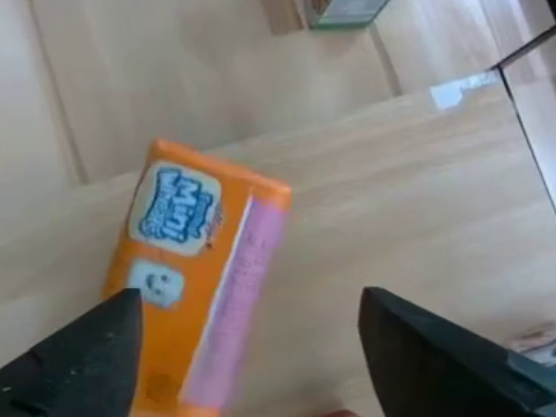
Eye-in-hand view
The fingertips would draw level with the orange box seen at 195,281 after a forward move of 20 millimeters.
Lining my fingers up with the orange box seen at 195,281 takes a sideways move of 16 millimeters to the left.
